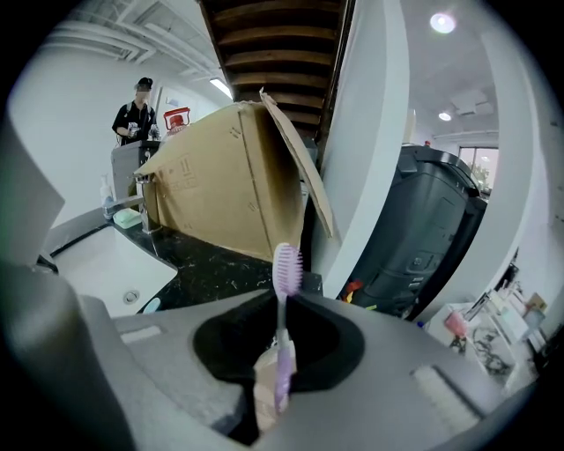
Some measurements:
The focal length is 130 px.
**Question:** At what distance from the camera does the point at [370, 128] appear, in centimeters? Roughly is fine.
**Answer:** 37 centimeters

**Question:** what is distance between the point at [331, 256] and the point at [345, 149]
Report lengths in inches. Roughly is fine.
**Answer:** 25 inches

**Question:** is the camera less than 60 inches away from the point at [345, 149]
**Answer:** yes

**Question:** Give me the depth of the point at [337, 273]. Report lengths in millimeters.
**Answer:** 535 millimeters

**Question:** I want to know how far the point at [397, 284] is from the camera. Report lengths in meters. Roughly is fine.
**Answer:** 0.53 meters

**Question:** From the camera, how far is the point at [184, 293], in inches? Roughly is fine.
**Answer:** 7 inches

